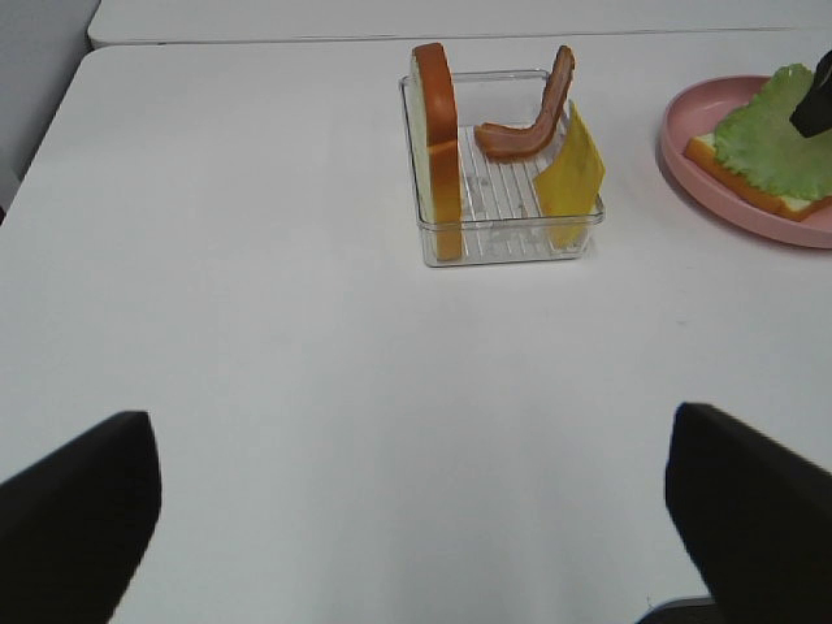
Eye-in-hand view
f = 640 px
Q: vertical gripper-frame offset to the upright toast slice at (436, 131), in centimetres?
A: Up by 1.7cm
Q: How far to the left or right of where the gripper is pointing is the upright toast slice at (436, 131), in centimetres?
A: Right by 1.9cm
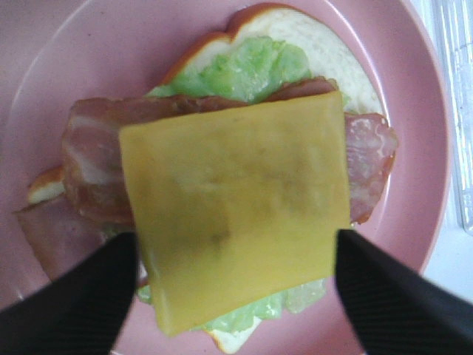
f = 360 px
Q: vertical gripper-frame offset to the yellow cheese slice at (236, 214), in centimetres?
A: Up by 1.0cm
Q: How far to the left or right of where the gripper is pointing is the yellow cheese slice at (236, 214), in centimetres?
A: Right by 0.1cm
